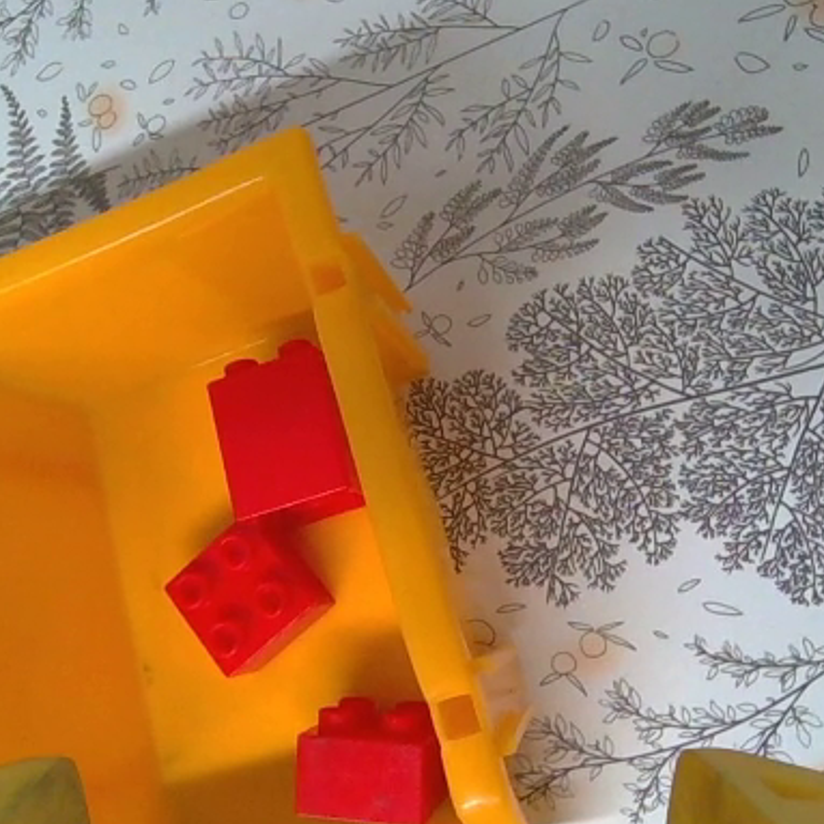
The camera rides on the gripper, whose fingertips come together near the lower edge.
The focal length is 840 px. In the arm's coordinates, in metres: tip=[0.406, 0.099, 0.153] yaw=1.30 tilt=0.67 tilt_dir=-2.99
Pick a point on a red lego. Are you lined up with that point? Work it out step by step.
Red lego: at (368, 769)
Going straight down, the gripper lands at: (476, 724)
Gap right in the image ≈ -0.035 m
Gap up in the image ≈ -0.017 m
Image right, in the arm's axes = (cos(yaw), sin(yaw)) = (cos(1.30), sin(1.30)) = (0.267, 0.964)
Image up, in the arm's axes = (-sin(yaw), cos(yaw)) = (-0.964, 0.267)
Move = gap right × image right + gap up × image up = -0.035 × (0.267, 0.964) + (-0.017) × (-0.964, 0.267) = (0.007, -0.038) m
Goal = tip + move = (0.406, 0.099) + (0.007, -0.038) = (0.413, 0.061) m
Distance to move = √(0.007² + (-0.038)²) = 0.039 m
Lined up (within 0.02 m)? 0.039 ≥ 0.02, so no
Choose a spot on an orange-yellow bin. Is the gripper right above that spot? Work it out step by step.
Orange-yellow bin: at (44, 424)
Going straight down, the gripper lands at: (476, 724)
Gap right in the image ≈ -0.129 m
Gap up in the image ≈ 0.073 m
Image right, in the arm's axes = (cos(yaw), sin(yaw)) = (cos(1.30), sin(1.30)) = (0.267, 0.964)
Image up, in the arm's axes = (-sin(yaw), cos(yaw)) = (-0.964, 0.267)
Move = gap right × image right + gap up × image up = -0.129 × (0.267, 0.964) + 0.073 × (-0.964, 0.267) = (-0.105, -0.105) m
Goal = tip + move = (0.406, 0.099) + (-0.105, -0.105) = (0.301, -0.006) m
Distance to move = √((-0.105)² + (-0.105)²) = 0.148 m
Lined up (within 0.02 m)? 0.148 ≥ 0.02, so no
